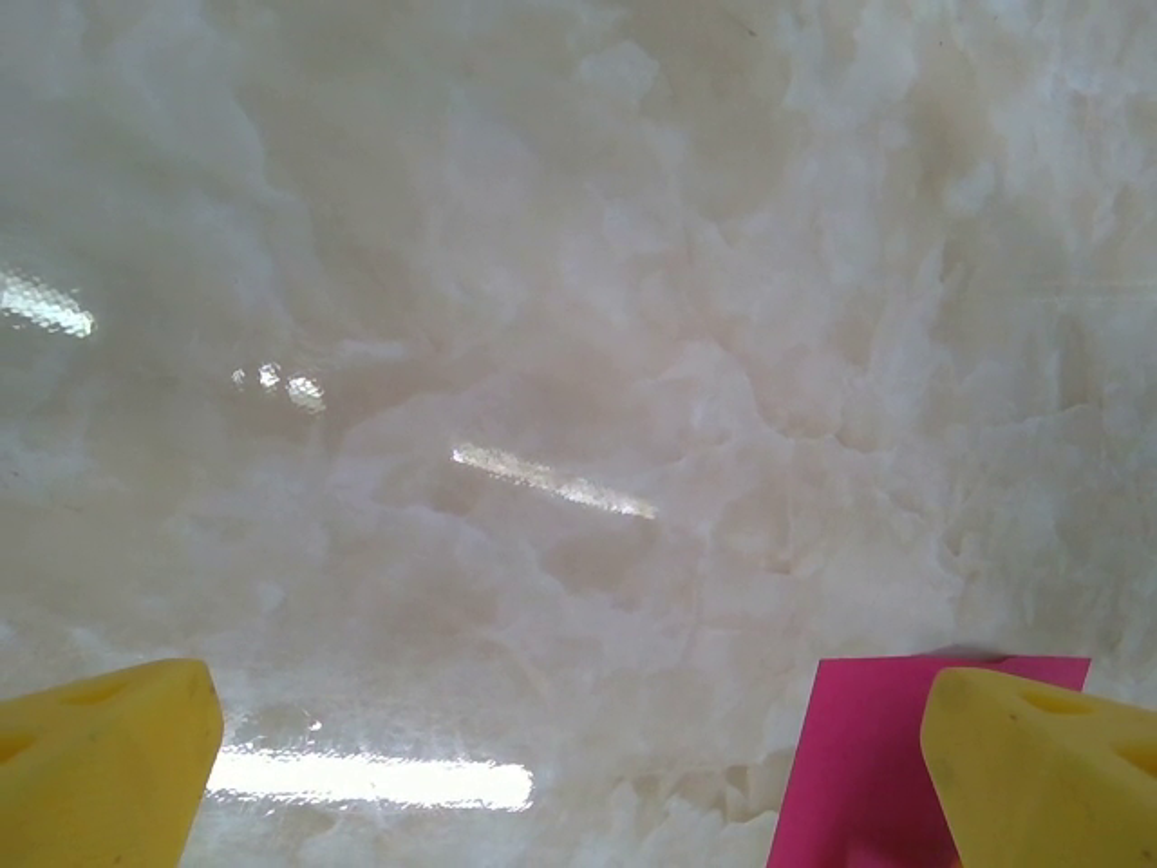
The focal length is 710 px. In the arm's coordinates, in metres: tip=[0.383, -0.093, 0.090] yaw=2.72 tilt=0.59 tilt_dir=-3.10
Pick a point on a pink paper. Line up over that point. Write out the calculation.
Pink paper: pixel (861, 805)
Spot straight below the gripper: (395, 535)
Error right in the picture ≈ 0.167 m
Error up in the picture ≈ -0.131 m
Picture right, in the arm's axes = (cos(yaw), sin(yaw)) = (cos(2.72), sin(2.72)) = (-0.912, 0.409)
Picture up, in the arm's axes = (-sin(yaw), cos(yaw)) = (-0.409, -0.912)
Move = error right × picture right + error up × picture up = 0.167 × (-0.912, 0.409) + (-0.131) × (-0.409, -0.912) = (-0.099, 0.188) m
Target = tip + move = (0.383, -0.093) + (-0.099, 0.188) = (0.284, 0.095) m
Length of the move = √((-0.099)² + 0.188²) = 0.212 m
Lined up already (within 0.02 m)? 0.212 ≥ 0.02, so no
